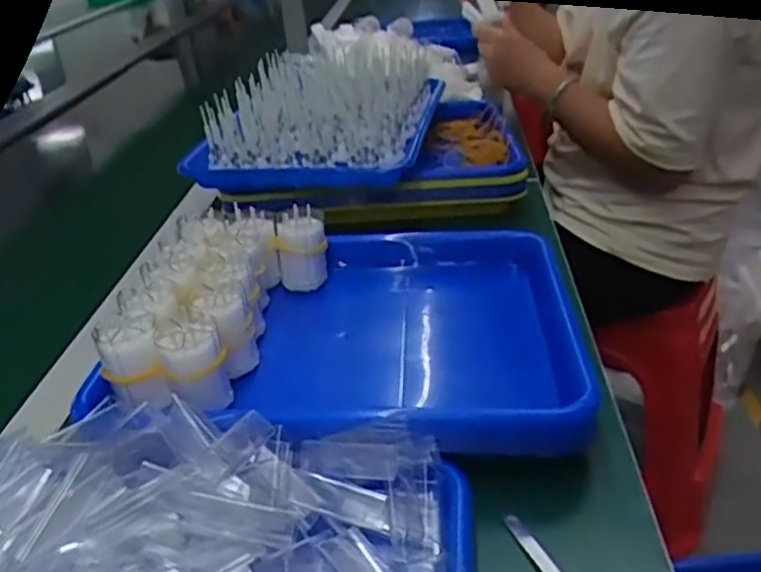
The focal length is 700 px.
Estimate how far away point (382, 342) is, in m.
0.478
